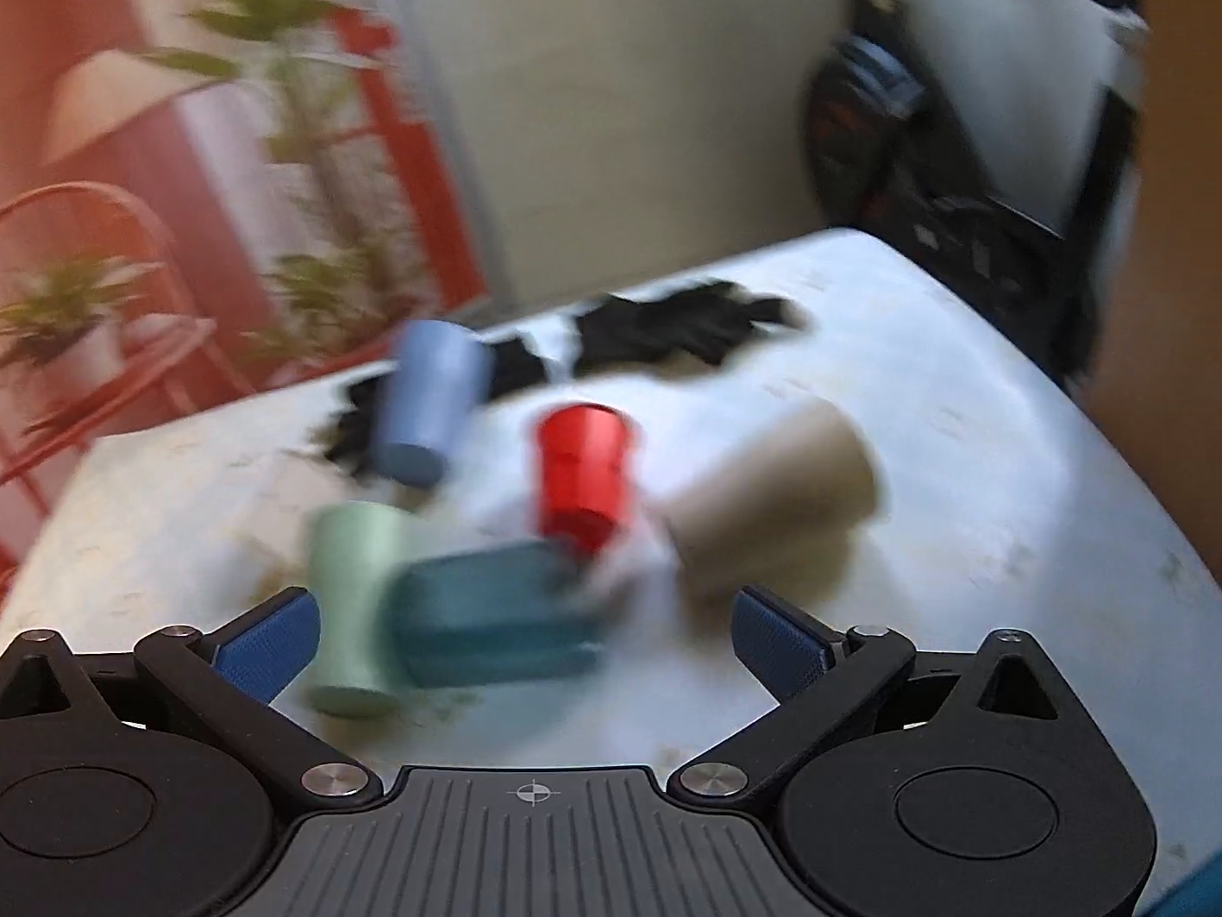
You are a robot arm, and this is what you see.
Suppose someone exchanges the positions of the red cup at pixel (585, 476) and the beige cup at pixel (780, 502); where would the beige cup at pixel (780, 502) sit relative to the red cup at pixel (585, 476) in the photo, right or left?
[A] right
[B] left
B
Sweeping the gripper from the image's left edge toward its right edge, which object does it meet first, the green cup at pixel (353, 597) or the beige cup at pixel (780, 502)?
[A] the beige cup
[B] the green cup
B
If the camera were focused on the blue cup at pixel (430, 411), would switching to the beige cup at pixel (780, 502) mean focusing nearer?
[A] no
[B] yes
B
Suppose the blue cup at pixel (430, 411) and the beige cup at pixel (780, 502) were aligned directly in front of the lens, one behind the other. Which would hide the other, the blue cup at pixel (430, 411) or the beige cup at pixel (780, 502)?
[A] the beige cup
[B] the blue cup
A
Would pushing the red cup at pixel (585, 476) away from the green cup at pixel (353, 597) send it rightward in this image?
[A] yes
[B] no
A
If a loop walks image rows from top to bottom, which of the blue cup at pixel (430, 411) or the green cup at pixel (353, 597) does it hit first?
[A] the blue cup
[B] the green cup
A
